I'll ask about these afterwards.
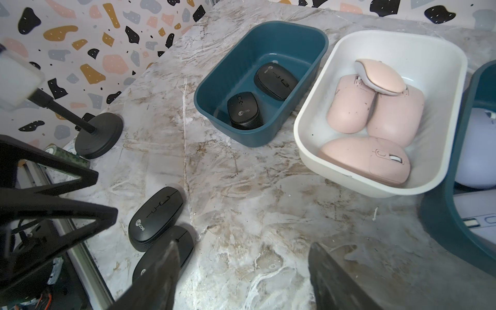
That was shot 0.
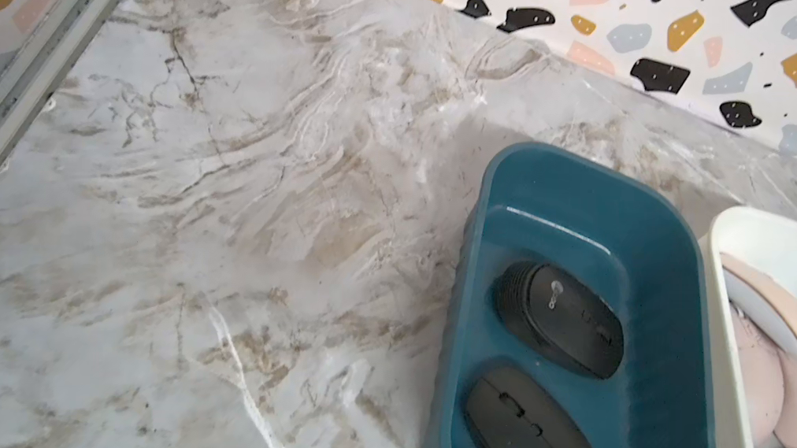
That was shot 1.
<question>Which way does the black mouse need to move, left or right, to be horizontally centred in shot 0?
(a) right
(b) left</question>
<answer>(a)</answer>
